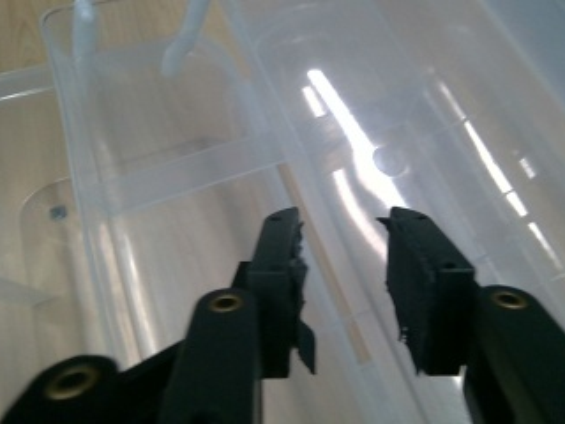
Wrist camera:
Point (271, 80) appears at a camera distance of 365 mm.
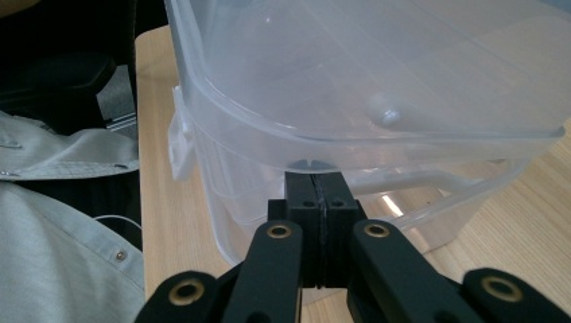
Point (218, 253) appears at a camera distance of 258 mm.
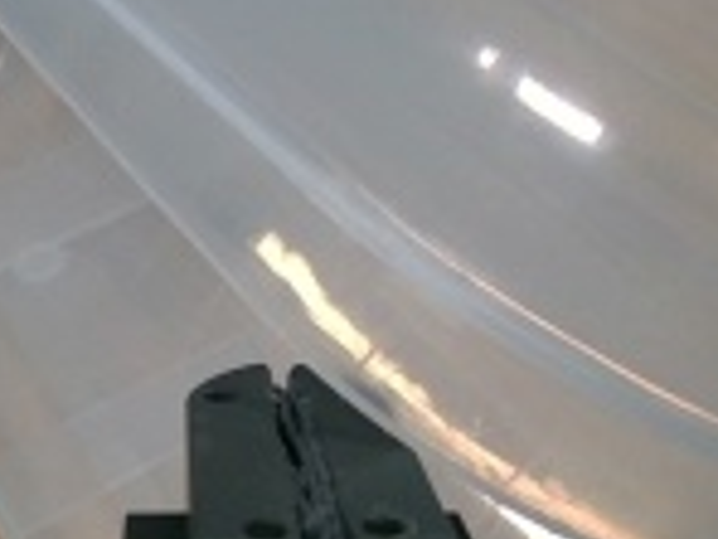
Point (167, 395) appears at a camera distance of 305 mm.
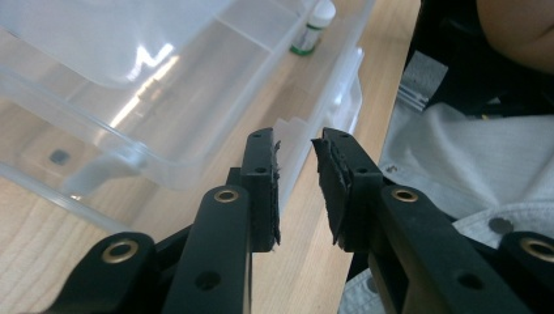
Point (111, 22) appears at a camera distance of 271 mm.
